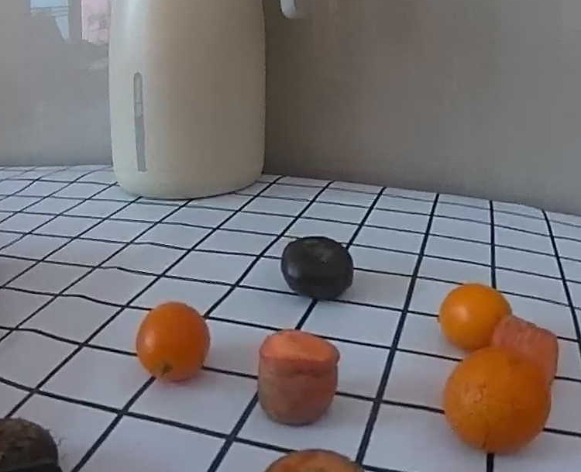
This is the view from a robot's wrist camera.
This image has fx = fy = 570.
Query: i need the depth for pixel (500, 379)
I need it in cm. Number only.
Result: 18.6
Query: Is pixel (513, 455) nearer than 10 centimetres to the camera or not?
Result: no
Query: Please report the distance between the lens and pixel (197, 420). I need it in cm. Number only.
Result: 21.0
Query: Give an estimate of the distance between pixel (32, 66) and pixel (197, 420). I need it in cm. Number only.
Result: 53.8
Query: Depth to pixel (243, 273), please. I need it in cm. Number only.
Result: 33.6
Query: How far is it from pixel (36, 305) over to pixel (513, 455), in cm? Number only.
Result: 25.4
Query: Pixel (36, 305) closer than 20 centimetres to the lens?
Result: no
